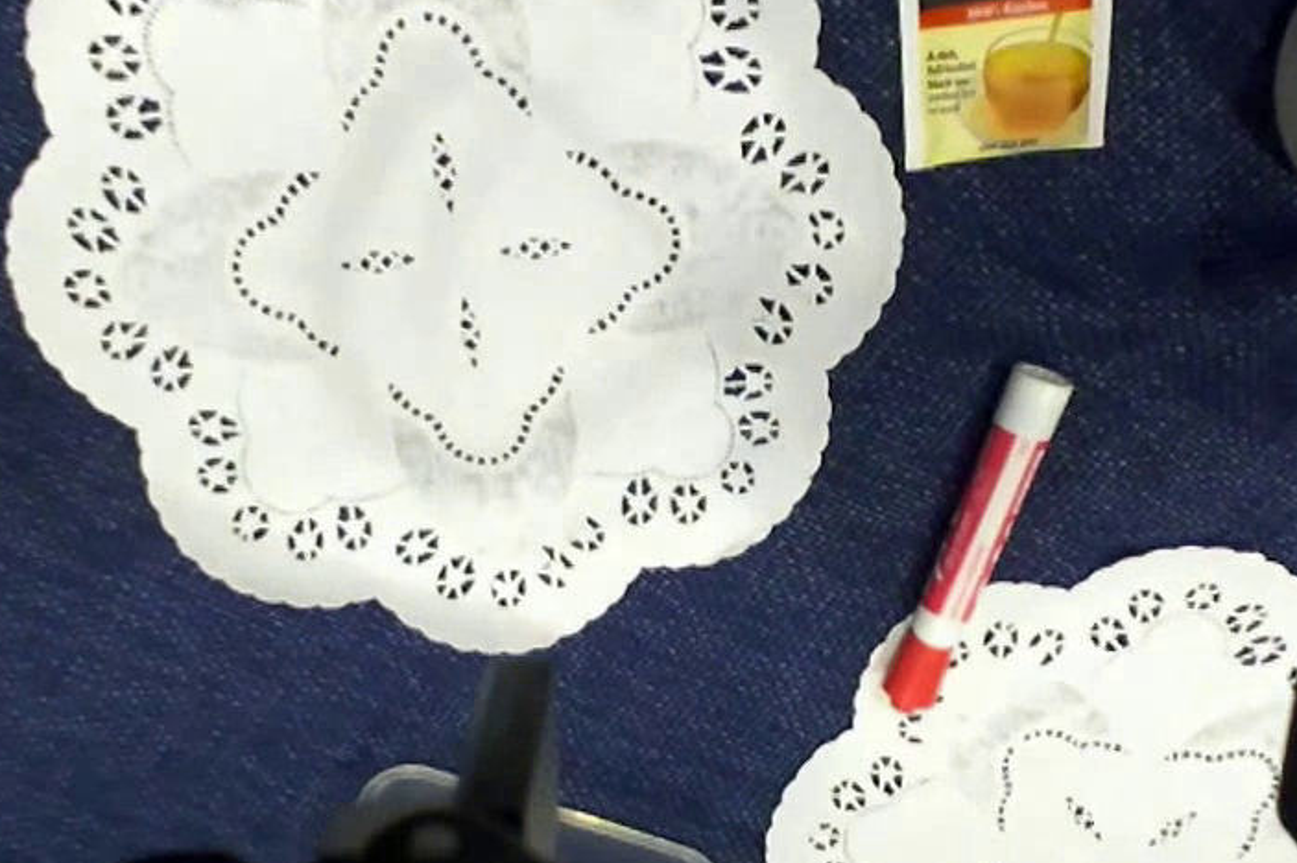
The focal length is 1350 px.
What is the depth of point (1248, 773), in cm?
47.3
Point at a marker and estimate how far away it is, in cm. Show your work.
Pixel: (1032, 406)
Edges: (898, 708), (1047, 371)
Size in pixels = sqrt((1047 - 898)**2 + (708 - 371)**2) = 368 px
Actual size ~ 11.7 cm
Distance = focal length * actual size / size in pixels = 1350 * 11.7 / 368 = 42.9 cm
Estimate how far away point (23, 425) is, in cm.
40.0
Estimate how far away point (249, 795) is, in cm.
45.9
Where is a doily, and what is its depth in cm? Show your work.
Pixel: (458, 235)
Edges: (8, 269), (895, 269)
Size in pixels = 895 - 8 = 887 px
Actual size ~ 24.7 cm
Distance = focal length * actual size / size in pixels = 1350 * 24.7 / 887 = 37.6 cm
